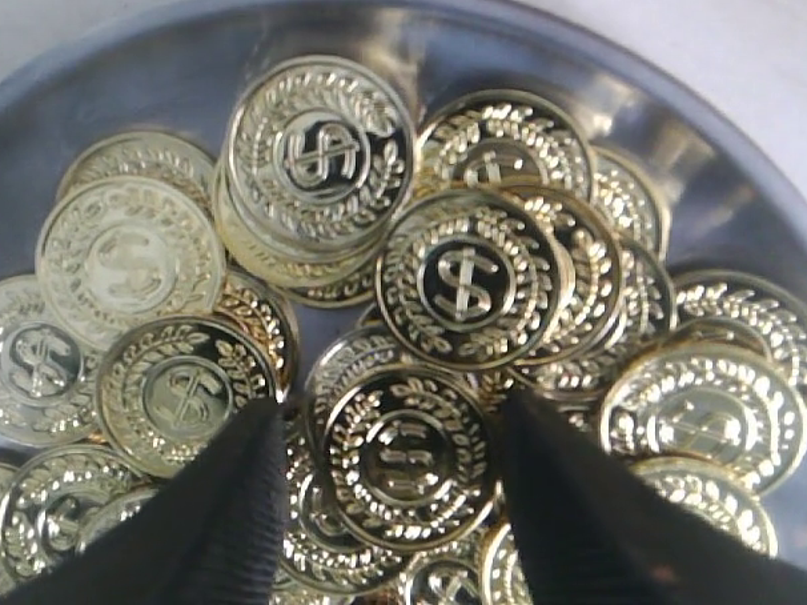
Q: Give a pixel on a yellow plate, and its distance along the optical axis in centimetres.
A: No yellow plate in view, so I can't say.
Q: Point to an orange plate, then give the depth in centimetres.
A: This photo doesn't show any orange plate.
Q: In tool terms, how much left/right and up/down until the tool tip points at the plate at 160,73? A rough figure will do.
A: That's 4 centimeters to the left and 6 centimeters up.
